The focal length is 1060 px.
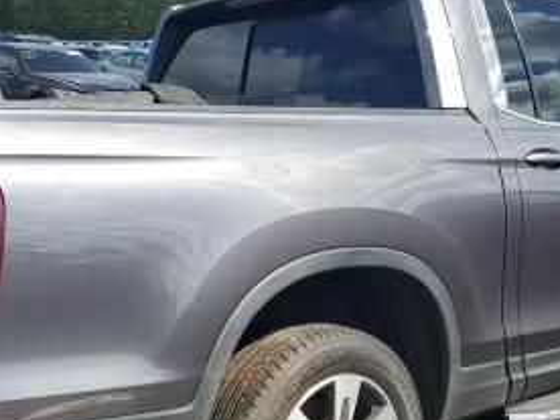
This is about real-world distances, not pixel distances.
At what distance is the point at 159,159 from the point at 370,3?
1394 mm

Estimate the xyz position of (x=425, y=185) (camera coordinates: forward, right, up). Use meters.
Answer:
(3.29, 0.45, 0.07)

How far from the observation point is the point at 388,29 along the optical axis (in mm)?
3740

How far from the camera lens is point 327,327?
315 cm

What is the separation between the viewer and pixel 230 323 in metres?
2.81

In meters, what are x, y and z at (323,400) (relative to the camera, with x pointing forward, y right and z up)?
(3.12, 0.13, -0.56)

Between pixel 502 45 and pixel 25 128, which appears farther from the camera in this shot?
pixel 502 45

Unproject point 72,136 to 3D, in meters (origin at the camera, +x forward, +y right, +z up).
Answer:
(2.60, -0.50, 0.18)

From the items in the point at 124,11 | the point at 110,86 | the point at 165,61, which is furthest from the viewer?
the point at 124,11

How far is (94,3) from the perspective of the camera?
78591 millimetres

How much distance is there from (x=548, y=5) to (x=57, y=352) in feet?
7.98

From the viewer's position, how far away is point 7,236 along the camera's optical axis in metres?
2.47

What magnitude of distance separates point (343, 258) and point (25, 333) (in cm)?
98

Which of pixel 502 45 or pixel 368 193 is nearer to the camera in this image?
pixel 368 193

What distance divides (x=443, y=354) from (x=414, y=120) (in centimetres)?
76

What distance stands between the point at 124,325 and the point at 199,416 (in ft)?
1.14

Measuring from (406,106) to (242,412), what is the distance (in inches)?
50.4

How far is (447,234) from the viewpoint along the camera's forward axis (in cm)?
333

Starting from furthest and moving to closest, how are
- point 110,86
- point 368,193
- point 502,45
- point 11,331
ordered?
point 110,86
point 502,45
point 368,193
point 11,331

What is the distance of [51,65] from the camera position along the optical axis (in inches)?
771

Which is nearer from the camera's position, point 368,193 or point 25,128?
point 25,128

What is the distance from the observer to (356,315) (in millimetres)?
3484

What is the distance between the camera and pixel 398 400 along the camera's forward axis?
322cm
